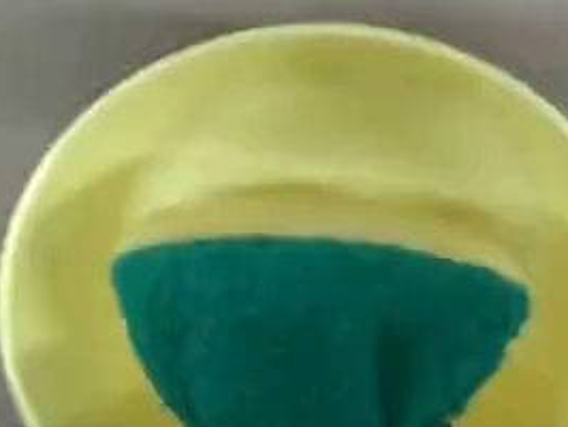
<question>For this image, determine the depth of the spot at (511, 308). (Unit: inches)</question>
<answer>4.7</answer>
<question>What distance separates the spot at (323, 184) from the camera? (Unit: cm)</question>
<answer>15.5</answer>
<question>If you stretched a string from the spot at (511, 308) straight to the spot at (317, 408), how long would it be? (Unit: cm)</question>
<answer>3.2</answer>
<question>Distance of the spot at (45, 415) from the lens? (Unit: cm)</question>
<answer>16.4</answer>
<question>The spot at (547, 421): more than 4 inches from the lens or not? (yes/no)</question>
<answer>yes</answer>
